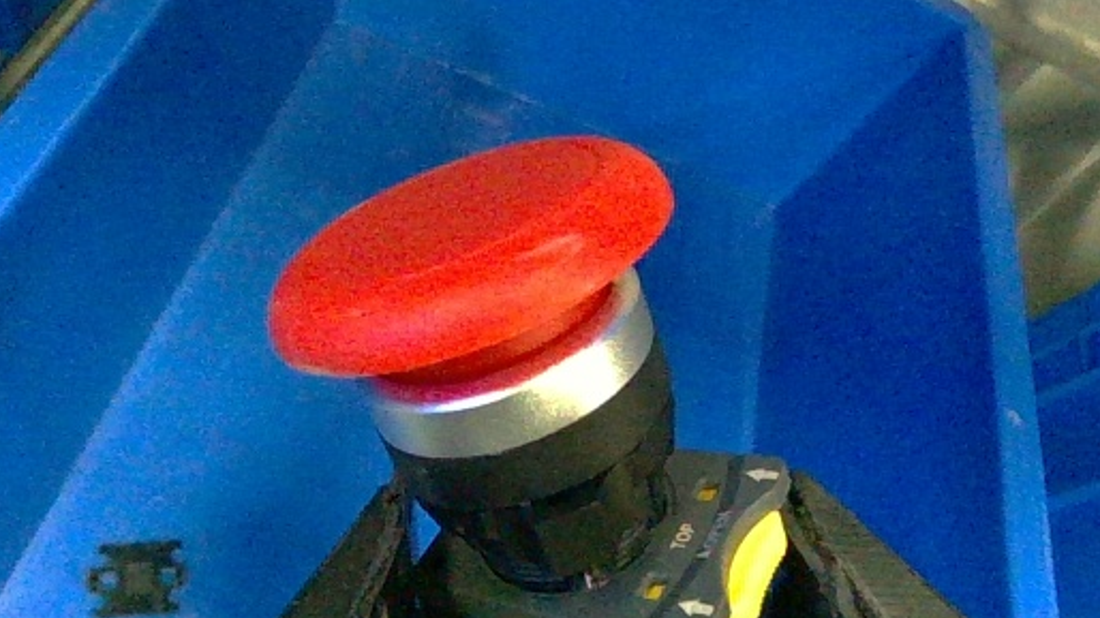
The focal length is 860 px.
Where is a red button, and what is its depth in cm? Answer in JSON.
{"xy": [482, 253], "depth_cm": 6.8}
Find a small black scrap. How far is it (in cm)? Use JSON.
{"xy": [133, 574], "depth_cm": 33.8}
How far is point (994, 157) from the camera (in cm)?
41.3
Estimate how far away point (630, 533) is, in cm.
7.9
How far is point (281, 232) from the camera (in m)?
0.45
